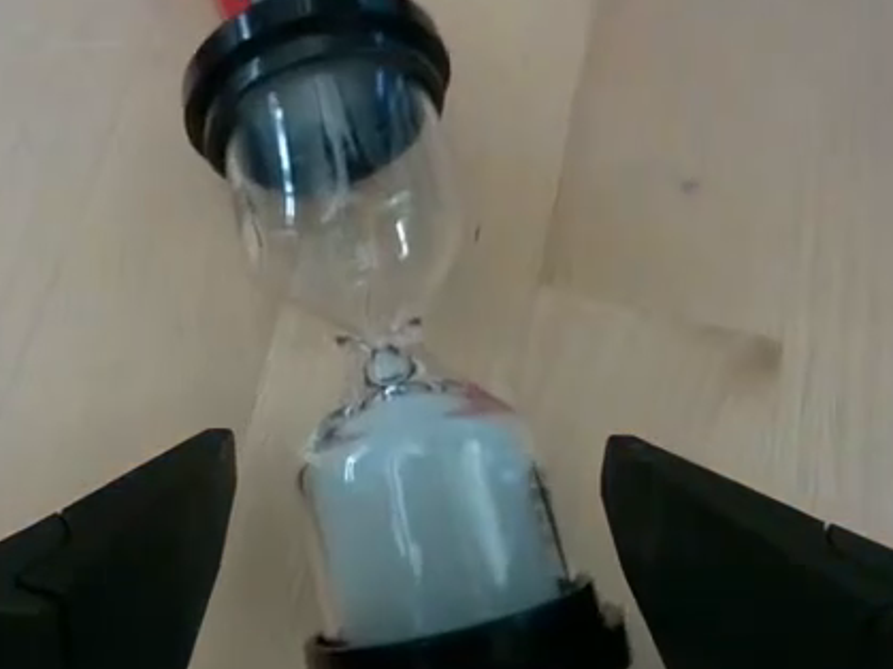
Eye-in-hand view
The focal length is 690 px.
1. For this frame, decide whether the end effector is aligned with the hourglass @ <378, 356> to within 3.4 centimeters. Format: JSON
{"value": true}
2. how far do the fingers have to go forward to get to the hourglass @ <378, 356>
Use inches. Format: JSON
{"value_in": 0.2}
